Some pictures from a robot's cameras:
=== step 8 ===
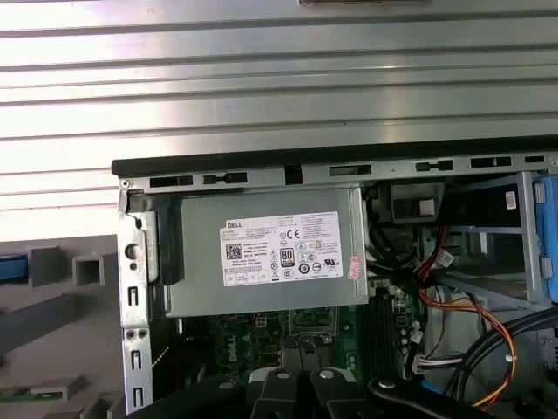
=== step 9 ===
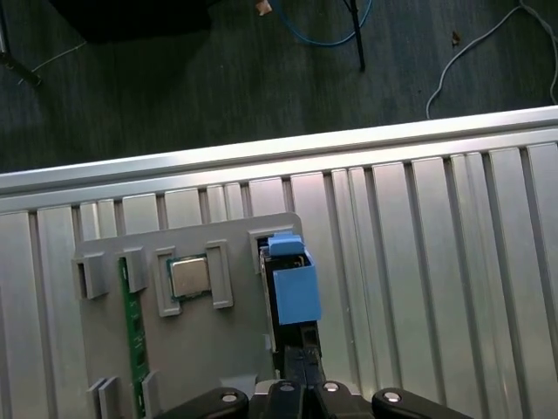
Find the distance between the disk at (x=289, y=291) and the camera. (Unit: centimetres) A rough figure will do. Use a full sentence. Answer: As far as I can tell, the disk at (x=289, y=291) is 16 cm from the camera.
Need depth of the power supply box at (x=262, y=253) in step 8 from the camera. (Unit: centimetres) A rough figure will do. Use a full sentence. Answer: Along the camera's viewing axis, the power supply box at (x=262, y=253) in step 8 is 22 cm out.
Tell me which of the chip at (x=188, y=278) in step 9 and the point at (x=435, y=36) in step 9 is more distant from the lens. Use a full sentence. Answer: Between the chip at (x=188, y=278) in step 9 and the point at (x=435, y=36) in step 9, the more distant from the lens is the point at (x=435, y=36) in step 9.
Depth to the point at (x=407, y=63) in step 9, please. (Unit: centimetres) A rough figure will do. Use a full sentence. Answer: The camera sees the point at (x=407, y=63) in step 9 at a depth of 118 cm.
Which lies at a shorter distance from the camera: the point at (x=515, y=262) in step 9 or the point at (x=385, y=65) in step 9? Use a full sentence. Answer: From the camera's viewpoint, the closer of the point at (x=515, y=262) in step 9 and the point at (x=385, y=65) in step 9 is the point at (x=515, y=262) in step 9.
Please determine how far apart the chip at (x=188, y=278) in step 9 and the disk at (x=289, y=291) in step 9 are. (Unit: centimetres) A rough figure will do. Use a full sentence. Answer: A straight line from the chip at (x=188, y=278) in step 9 to the disk at (x=289, y=291) in step 9 would be 16 cm long.
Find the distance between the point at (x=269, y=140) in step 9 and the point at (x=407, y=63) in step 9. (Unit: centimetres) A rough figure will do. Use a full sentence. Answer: The distance of the point at (x=269, y=140) in step 9 from the point at (x=407, y=63) in step 9 is about 107 cm.
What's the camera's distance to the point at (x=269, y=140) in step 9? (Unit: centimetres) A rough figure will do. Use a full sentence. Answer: In camera coordinates, the point at (x=269, y=140) in step 9 has a depth of 33 cm.
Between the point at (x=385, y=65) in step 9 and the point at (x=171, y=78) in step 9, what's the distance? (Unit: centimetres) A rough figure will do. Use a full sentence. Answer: Measured point to point, the point at (x=385, y=65) in step 9 and the point at (x=171, y=78) in step 9 are 73 cm apart.
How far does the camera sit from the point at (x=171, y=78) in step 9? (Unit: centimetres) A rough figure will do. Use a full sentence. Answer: Along the camera's viewing axis, the point at (x=171, y=78) in step 9 is 113 cm out.
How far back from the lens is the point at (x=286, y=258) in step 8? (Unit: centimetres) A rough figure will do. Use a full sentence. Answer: The estimated depth of the point at (x=286, y=258) in step 8 from the camera is 22 cm.
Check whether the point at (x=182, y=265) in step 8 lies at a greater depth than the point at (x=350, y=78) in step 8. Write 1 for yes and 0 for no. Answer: 0
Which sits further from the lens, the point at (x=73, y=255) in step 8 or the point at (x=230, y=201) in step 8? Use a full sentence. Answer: Of the point at (x=230, y=201) in step 8 and the point at (x=73, y=255) in step 8, the one with the larger depth is the point at (x=73, y=255) in step 8.
